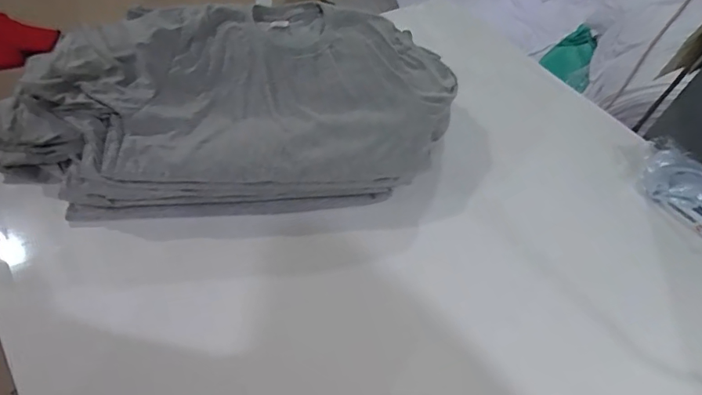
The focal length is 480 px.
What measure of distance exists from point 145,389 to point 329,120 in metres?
0.467

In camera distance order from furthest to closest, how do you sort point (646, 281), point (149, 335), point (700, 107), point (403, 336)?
point (700, 107)
point (646, 281)
point (403, 336)
point (149, 335)

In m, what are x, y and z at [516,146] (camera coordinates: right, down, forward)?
(0.350, -0.107, 1.013)

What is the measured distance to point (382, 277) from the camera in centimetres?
77.8

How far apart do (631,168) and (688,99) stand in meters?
0.173

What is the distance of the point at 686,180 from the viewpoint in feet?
3.096

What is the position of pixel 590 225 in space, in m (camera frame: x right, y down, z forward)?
(0.447, 0.052, 0.902)

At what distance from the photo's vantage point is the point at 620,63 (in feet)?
6.138

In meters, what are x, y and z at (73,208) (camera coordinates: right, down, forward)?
(-0.433, 0.017, 0.743)

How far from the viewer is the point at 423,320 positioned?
0.773 m

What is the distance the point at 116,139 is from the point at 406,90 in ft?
1.546

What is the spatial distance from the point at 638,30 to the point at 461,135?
1283 millimetres

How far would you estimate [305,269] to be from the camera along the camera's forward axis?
2.471ft

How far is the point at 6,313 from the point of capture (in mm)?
636

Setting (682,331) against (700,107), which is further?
(700,107)

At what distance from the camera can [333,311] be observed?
720 millimetres

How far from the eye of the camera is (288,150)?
748 mm

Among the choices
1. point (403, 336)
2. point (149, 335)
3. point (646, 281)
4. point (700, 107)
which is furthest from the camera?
point (700, 107)

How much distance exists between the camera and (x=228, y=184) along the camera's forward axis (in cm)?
74.0

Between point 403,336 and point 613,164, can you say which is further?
point 613,164

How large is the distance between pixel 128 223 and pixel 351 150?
37.5cm

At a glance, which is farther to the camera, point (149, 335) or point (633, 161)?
point (633, 161)

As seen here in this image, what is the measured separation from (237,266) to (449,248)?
352 mm
